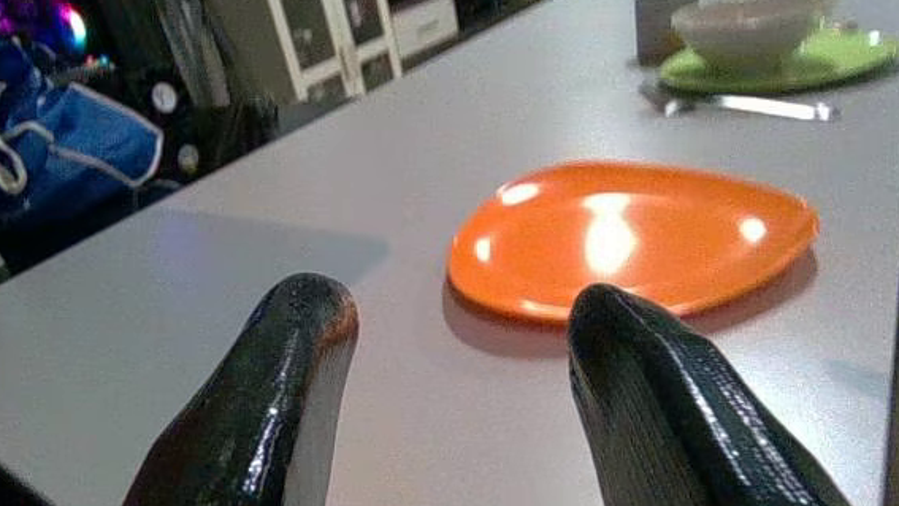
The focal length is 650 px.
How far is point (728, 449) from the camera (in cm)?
6.3
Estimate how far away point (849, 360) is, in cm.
29.0
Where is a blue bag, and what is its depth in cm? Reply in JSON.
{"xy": [43, 153], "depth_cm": 76.1}
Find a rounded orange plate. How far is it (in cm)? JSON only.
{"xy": [688, 240], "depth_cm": 40.9}
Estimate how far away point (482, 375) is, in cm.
34.1
